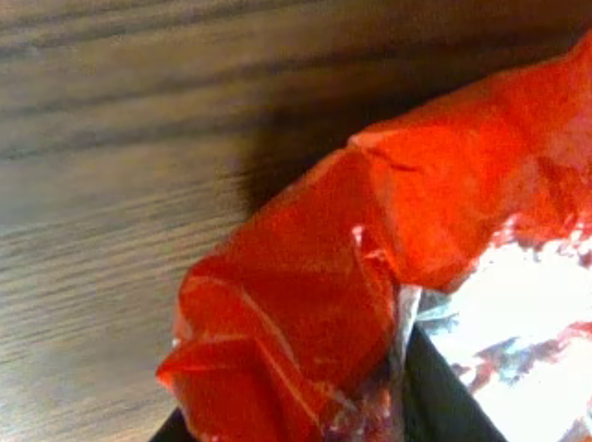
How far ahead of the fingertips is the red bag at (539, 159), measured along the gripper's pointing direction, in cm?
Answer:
0.7 centimeters more.
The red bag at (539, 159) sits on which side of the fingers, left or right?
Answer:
Right, judging by the image.
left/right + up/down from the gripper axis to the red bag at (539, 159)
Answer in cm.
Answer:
The gripper should go 3.1 centimeters to the right and 3.2 centimeters up.
